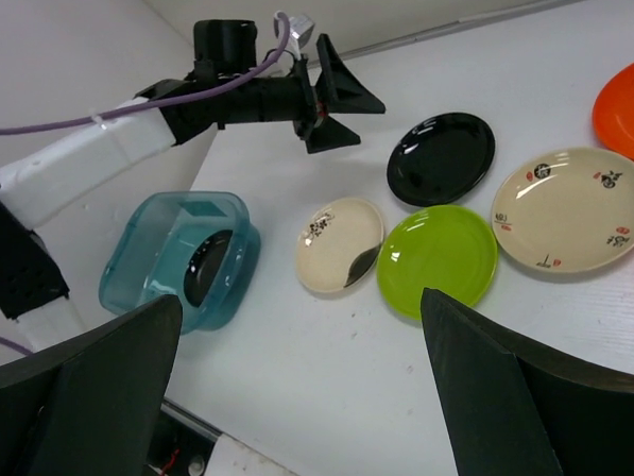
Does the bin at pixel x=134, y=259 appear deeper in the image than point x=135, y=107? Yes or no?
Yes

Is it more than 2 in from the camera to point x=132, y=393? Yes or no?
Yes

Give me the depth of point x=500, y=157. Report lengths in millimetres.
Around 532 mm

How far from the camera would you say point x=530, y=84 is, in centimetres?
Around 55.6 cm

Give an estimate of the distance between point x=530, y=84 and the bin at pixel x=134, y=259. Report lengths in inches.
Around 30.4 in

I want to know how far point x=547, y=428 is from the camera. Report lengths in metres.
Around 0.068 m

